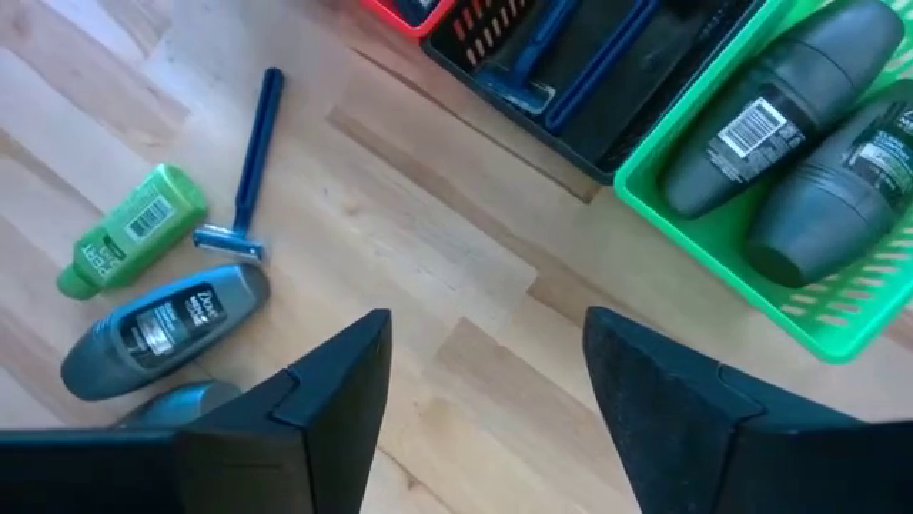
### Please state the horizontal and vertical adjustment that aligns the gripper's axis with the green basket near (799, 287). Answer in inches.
right 5.5 inches; down 1.1 inches

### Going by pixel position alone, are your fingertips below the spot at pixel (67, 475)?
no

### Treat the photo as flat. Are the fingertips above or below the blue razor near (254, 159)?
below

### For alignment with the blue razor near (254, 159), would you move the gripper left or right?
left

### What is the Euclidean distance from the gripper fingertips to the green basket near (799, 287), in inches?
6.6 inches

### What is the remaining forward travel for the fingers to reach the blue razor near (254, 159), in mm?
185 millimetres

